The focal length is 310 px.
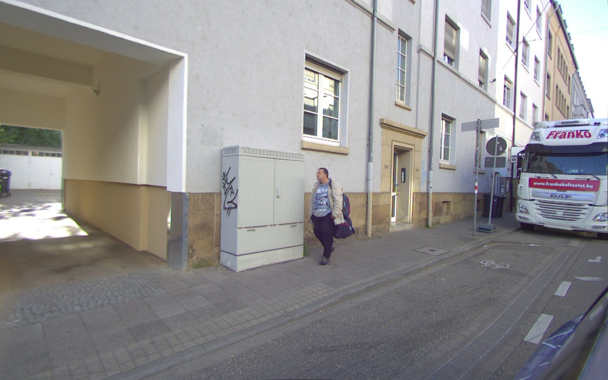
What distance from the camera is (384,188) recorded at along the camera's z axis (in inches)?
336

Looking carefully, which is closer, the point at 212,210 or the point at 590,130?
the point at 212,210

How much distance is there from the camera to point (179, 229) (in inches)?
187

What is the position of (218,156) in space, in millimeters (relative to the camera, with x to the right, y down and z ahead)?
(-1312, -463, 5074)

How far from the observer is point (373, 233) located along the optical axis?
322 inches

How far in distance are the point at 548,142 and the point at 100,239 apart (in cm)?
1298

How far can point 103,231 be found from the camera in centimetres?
756

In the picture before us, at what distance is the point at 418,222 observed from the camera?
32.5 ft

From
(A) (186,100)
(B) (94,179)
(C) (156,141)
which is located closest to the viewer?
(A) (186,100)

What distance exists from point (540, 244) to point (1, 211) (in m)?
16.9

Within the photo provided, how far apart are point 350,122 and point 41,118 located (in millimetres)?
11413

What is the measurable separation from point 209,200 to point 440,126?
29.4 feet

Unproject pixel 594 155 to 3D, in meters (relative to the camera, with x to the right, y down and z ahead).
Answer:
(8.79, -0.88, 9.38)

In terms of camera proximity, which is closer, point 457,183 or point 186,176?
point 186,176

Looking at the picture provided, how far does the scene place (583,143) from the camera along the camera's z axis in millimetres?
9534

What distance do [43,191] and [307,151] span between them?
72.1 feet

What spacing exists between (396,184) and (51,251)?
8.69 m

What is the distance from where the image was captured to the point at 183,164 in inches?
185

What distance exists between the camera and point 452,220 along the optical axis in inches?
465

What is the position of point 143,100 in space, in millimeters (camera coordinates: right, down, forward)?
(-2881, -1518, 5781)

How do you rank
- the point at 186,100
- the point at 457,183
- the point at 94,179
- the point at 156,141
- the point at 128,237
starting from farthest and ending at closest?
the point at 457,183
the point at 94,179
the point at 128,237
the point at 156,141
the point at 186,100

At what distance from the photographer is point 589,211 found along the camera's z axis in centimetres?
933
